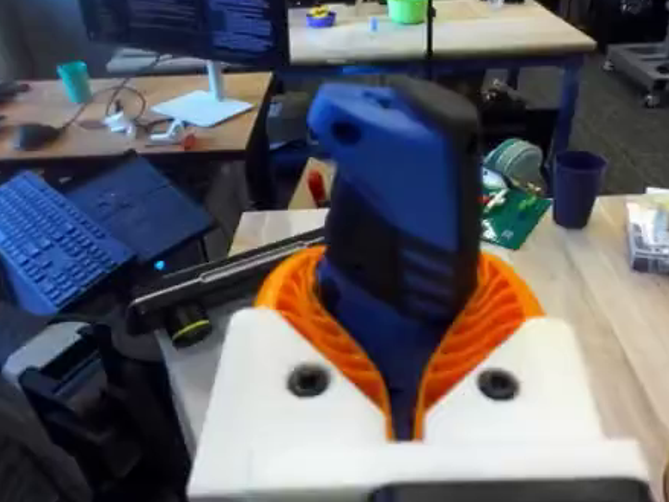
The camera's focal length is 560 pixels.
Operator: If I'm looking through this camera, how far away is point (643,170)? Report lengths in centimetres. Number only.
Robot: 261.2
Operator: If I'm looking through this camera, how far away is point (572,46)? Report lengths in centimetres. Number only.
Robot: 197.3
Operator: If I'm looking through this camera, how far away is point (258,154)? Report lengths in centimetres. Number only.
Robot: 157.7
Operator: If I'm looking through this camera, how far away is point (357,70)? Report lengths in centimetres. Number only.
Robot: 198.2
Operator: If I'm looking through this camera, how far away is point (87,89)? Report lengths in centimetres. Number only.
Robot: 169.1
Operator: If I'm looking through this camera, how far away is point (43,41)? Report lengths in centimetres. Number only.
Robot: 309.7
